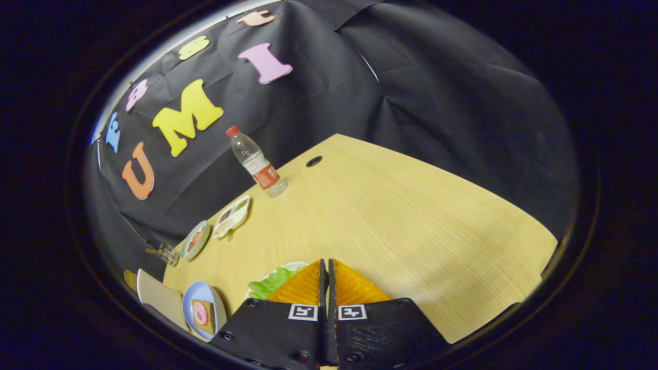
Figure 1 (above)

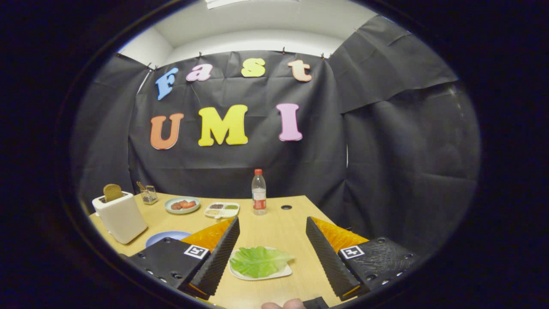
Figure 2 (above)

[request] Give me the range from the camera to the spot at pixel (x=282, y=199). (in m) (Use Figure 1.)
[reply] ~0.393 meters
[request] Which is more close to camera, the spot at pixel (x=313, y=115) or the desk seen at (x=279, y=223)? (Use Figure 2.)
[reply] the desk seen at (x=279, y=223)
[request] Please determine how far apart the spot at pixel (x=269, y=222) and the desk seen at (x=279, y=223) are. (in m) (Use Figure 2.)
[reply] ~0.038 meters
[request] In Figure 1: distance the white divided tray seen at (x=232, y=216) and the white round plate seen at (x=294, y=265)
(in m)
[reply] ~0.347 meters
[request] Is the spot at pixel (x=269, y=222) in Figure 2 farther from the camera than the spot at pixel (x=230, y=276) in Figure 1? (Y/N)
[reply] Y
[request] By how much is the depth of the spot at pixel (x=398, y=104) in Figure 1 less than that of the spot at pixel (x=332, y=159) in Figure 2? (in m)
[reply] 0.323 meters
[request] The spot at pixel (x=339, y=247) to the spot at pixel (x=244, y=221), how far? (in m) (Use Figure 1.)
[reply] ~0.304 meters
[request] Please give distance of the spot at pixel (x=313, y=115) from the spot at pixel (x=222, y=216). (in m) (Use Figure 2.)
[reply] ~0.929 meters
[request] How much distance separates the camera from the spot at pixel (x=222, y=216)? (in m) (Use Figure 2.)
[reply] ~0.505 meters
